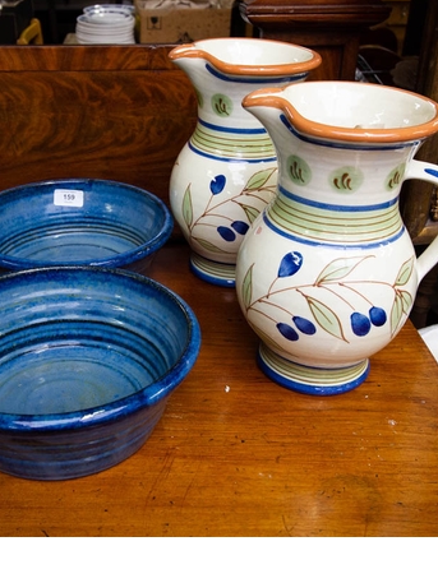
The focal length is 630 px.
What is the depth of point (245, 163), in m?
0.75
